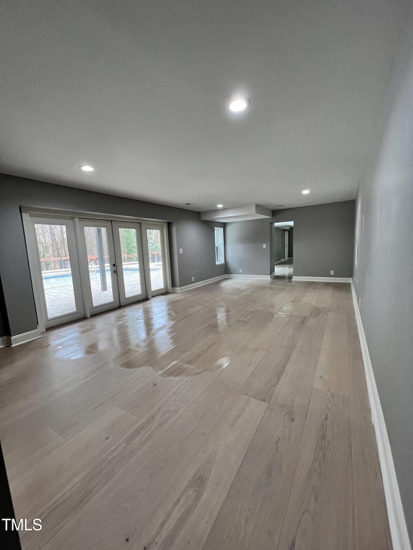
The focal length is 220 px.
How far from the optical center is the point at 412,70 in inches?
40.4

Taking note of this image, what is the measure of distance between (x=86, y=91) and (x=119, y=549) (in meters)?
2.63

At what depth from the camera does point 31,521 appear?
1062 mm

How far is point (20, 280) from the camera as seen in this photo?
10.8 feet

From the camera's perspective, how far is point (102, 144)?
233 centimetres

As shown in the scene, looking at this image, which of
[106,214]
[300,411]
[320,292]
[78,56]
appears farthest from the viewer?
[320,292]

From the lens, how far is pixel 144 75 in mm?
1437

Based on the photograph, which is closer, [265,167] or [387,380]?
[387,380]

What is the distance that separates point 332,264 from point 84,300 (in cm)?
682

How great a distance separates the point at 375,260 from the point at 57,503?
111 inches

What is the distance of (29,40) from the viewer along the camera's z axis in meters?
1.16

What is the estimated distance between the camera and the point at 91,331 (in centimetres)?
368

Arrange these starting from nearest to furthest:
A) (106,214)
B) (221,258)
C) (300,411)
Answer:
(300,411), (106,214), (221,258)

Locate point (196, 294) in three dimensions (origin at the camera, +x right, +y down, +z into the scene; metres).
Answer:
(-0.28, 0.55, 6.08)

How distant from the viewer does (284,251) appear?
45.1ft

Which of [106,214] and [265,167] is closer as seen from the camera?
[265,167]

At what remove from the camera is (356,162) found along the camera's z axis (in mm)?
3107

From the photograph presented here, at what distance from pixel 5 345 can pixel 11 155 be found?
263 centimetres

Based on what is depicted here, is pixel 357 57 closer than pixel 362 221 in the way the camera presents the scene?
Yes

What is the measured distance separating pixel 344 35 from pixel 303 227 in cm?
620

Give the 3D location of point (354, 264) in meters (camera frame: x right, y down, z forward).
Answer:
(3.51, -0.24, 5.11)

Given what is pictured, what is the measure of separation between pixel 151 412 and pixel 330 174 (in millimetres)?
4269

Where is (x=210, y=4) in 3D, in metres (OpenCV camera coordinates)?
(0.02, -1.30, 1.03)
